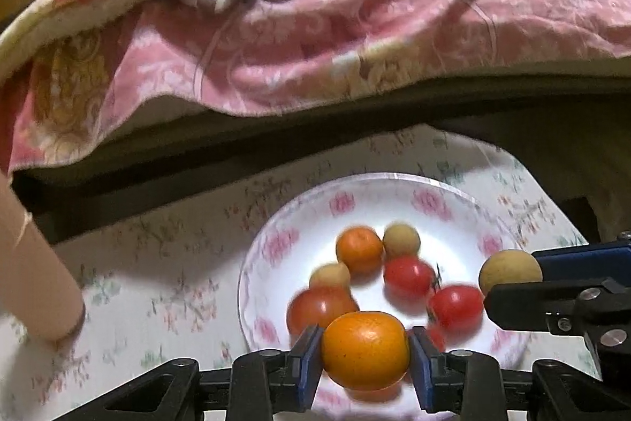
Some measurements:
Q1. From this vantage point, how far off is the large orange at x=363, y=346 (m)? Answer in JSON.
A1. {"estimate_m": 0.134}

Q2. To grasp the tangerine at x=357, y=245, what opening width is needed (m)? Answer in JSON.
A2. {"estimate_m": 0.031}

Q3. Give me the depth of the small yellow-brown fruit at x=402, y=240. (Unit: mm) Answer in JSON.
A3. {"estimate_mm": 259}

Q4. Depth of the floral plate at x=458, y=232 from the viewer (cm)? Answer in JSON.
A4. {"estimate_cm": 27.8}

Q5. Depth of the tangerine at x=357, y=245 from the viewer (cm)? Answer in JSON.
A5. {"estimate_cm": 25.4}

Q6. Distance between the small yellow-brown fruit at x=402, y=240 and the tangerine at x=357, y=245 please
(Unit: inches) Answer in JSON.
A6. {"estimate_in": 1.1}

